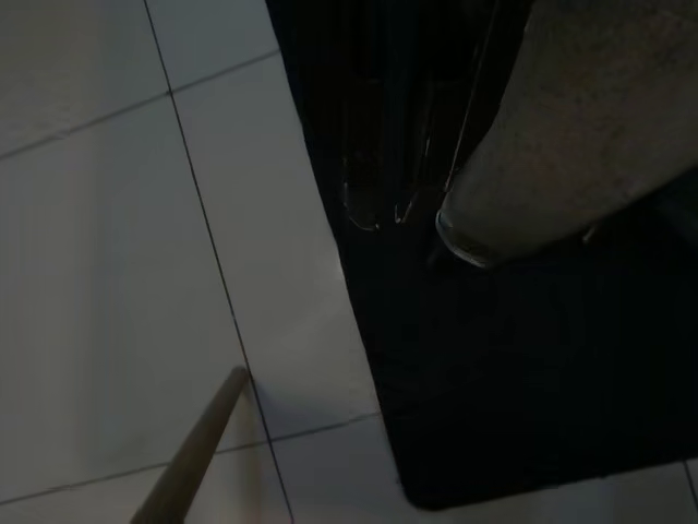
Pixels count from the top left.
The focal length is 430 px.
In camera coordinates, point (313, 305) has a depth of 0.604 m.
distance from point (52, 142) to point (260, 250) is roughly 0.380 m
Point (52, 142) lies at roughly 0.667 m from the camera.
The camera is separated from point (164, 85) by 0.628 m.
The estimated depth of point (496, 385) from the camera is 0.572 m.
The depth of point (261, 183) is 0.610 m.
